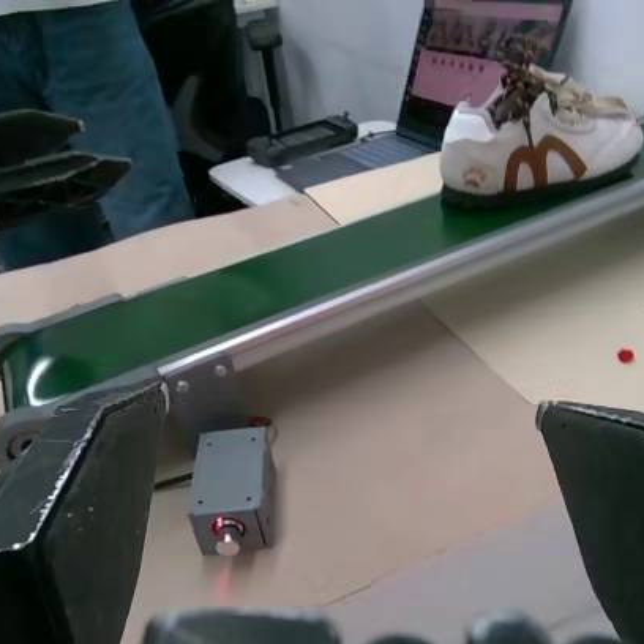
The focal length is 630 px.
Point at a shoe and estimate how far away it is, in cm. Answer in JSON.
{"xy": [543, 141], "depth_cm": 42.7}
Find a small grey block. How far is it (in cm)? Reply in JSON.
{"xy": [234, 466], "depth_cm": 32.6}
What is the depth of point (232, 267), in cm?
43.3
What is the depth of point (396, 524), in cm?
32.7
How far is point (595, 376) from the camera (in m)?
0.397
